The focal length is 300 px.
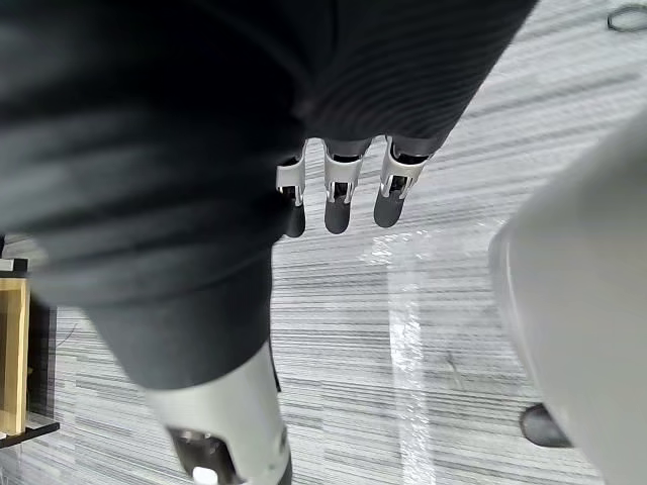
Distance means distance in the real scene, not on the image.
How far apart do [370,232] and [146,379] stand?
58.4cm

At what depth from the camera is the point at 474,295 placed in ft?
1.728

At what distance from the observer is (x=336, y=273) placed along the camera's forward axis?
25.64 inches

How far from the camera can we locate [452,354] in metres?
0.538

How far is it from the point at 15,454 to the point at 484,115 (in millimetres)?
1944

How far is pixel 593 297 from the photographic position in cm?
16.7

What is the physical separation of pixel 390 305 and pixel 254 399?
0.553 metres

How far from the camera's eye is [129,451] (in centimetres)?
89.8

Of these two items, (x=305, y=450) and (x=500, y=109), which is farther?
(x=305, y=450)

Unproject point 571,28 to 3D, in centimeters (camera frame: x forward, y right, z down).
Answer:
(48.6, 41.6, -36.8)

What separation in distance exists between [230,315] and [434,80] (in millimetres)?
70

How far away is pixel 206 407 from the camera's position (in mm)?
61

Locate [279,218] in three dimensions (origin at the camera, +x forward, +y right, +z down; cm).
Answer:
(6.5, -0.8, -0.8)

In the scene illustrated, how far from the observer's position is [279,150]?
5.9 cm

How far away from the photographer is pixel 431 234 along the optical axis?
56.4 cm

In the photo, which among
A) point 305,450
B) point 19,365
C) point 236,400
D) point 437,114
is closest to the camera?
point 236,400

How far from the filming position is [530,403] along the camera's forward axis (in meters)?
0.481

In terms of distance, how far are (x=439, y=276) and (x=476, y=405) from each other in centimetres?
22.3

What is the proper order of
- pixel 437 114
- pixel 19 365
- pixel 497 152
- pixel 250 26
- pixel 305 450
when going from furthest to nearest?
pixel 19 365 > pixel 305 450 > pixel 497 152 > pixel 437 114 > pixel 250 26

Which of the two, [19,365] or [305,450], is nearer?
[305,450]

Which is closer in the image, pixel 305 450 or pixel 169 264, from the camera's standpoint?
pixel 169 264

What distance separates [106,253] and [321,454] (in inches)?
28.52

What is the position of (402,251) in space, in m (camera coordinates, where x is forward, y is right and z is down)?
(0.588, 0.167, -0.008)
